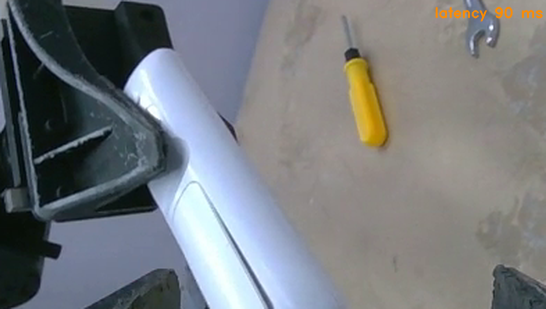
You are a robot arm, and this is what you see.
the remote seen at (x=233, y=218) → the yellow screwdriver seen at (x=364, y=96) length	269 mm
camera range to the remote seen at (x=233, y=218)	193 mm
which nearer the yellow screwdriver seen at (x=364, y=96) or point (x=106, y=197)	Point (x=106, y=197)
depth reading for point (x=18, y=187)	276 mm
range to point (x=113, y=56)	301 mm
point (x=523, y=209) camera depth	288 mm
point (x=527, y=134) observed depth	297 mm
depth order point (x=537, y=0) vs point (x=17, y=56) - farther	Point (x=537, y=0)
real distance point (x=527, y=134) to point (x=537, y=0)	75 mm
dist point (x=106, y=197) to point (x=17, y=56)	79 mm
